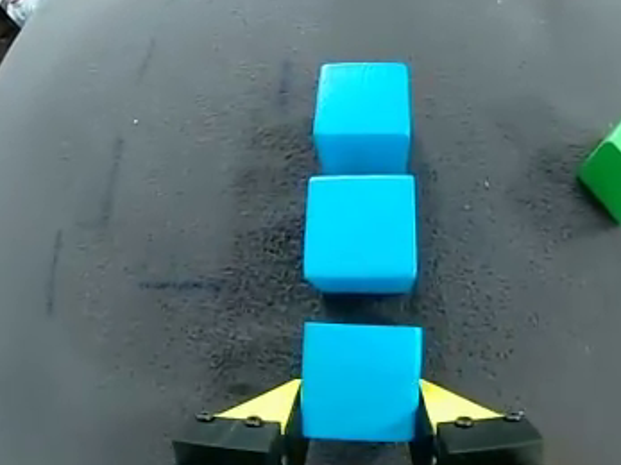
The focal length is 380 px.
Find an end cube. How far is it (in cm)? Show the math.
Pixel: (362, 381)
Edges: (300, 380), (420, 386)
Apparent size = √((420 − 300)² + (386 − 380)²) = 120 px
Actual size ≈ 3.0 cm
Depth = focal length × actual size / apparent size = 380 × 3.0 / 120 = 9.5 cm
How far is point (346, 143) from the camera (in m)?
0.115
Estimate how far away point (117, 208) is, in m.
0.144
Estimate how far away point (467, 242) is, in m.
0.130
